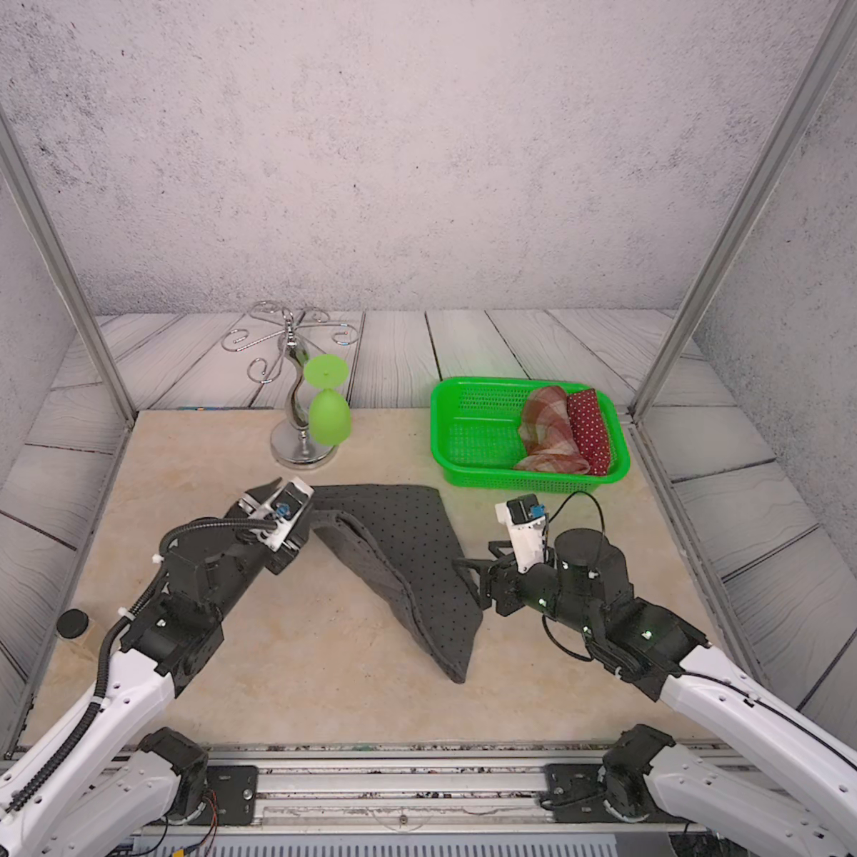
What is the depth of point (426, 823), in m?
0.728
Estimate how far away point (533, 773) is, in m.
0.777
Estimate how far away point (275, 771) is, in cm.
78.0
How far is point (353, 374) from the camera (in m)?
1.201
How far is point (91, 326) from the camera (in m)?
1.076
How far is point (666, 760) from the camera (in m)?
0.632
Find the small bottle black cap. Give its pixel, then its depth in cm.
(72, 623), 81.1 cm
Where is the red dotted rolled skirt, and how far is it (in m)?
(588, 429), 1.071 m
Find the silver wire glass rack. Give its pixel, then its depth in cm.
(293, 447), 116.7 cm
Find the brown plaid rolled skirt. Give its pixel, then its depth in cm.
(546, 430), 106.2 cm
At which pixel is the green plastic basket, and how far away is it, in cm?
(475, 422), 120.2 cm
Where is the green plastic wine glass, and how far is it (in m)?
(329, 421), 1.003 m
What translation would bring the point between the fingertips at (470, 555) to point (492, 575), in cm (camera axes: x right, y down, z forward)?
0.7, 0.8, -9.4
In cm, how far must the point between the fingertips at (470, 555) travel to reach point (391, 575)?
11.9
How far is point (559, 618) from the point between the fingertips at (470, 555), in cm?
16.2
